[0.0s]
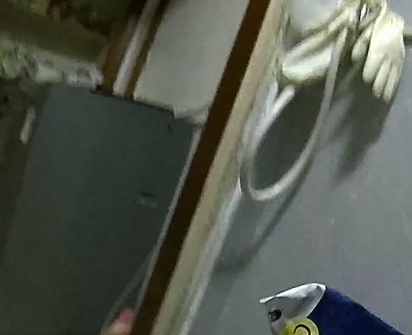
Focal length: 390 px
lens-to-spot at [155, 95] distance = 166.0 cm
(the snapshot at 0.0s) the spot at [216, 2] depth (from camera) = 149.1 cm
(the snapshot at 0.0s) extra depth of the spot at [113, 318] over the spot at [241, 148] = 27.9 cm
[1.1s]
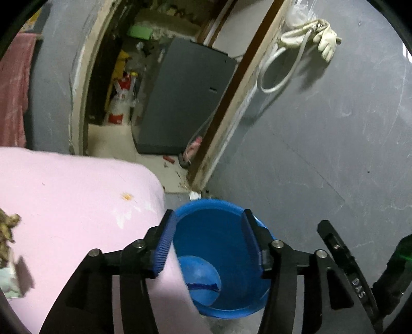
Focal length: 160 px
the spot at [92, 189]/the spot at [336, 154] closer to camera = the spot at [92, 189]
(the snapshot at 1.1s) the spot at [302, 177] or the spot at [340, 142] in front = the spot at [340, 142]
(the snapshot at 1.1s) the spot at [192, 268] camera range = 45.8 cm
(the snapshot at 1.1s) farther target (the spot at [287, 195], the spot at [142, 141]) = the spot at [142, 141]
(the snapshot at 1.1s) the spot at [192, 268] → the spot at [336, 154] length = 65.3 cm
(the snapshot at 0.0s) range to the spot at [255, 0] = 97.6 cm
